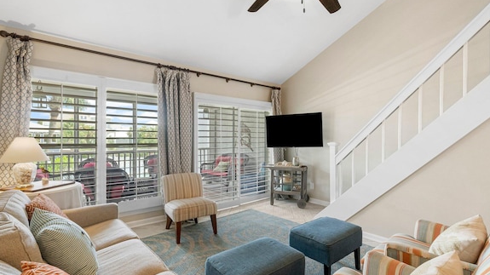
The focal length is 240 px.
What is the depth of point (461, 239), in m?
1.287
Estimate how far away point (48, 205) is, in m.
1.627
